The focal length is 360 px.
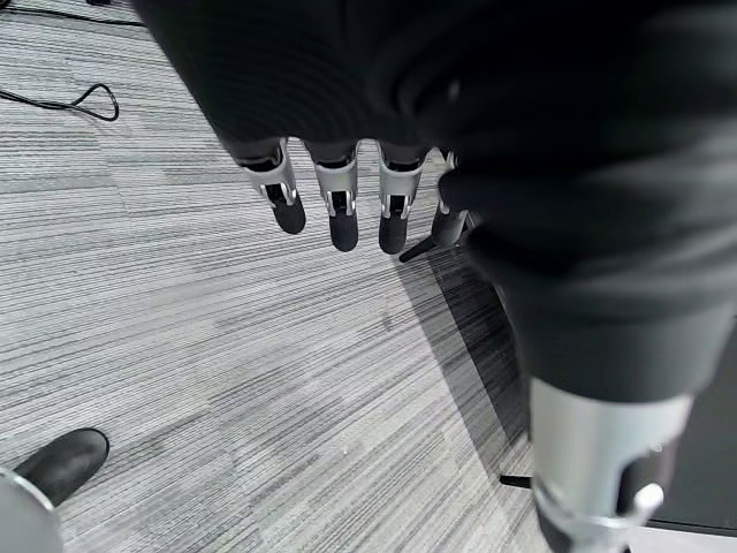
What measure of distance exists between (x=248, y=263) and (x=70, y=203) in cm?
26.2

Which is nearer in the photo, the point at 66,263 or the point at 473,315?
the point at 66,263

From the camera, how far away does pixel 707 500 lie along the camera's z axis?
628 millimetres

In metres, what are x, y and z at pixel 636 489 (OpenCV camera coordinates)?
(0.045, 0.033, 0.063)

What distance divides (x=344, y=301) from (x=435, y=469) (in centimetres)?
44.2

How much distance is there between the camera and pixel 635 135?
0.138ft

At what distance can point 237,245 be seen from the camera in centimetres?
66.0

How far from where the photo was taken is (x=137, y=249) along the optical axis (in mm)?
566

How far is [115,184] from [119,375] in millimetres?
297

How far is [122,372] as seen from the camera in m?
0.512

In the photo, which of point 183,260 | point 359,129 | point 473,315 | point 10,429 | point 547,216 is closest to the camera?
point 547,216

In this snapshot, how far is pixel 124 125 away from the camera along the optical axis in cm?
59.8

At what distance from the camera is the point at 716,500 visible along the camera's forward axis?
61.9cm

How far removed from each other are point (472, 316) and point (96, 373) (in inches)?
34.82

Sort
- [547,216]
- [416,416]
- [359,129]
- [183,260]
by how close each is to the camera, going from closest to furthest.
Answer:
1. [547,216]
2. [359,129]
3. [183,260]
4. [416,416]

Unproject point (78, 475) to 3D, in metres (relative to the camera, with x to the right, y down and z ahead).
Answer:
(-0.363, 0.217, 0.439)

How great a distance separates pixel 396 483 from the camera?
750 mm

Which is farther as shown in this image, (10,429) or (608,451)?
(10,429)

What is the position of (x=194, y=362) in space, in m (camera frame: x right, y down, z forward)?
(-0.286, 0.102, 0.567)

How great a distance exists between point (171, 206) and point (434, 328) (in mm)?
645

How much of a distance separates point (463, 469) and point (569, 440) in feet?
3.088

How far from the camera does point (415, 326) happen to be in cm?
89.9

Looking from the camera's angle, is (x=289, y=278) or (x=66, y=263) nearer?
(x=66, y=263)
